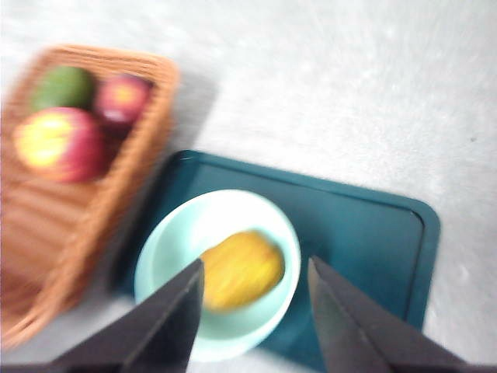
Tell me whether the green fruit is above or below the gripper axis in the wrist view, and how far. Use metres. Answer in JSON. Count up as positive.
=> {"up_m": 0.035}
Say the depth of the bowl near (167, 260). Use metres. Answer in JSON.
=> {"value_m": 0.287}
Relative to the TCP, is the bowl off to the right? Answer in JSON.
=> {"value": false}
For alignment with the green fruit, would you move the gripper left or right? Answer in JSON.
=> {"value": "left"}
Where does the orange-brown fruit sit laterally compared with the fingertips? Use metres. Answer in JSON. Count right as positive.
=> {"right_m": -0.010}
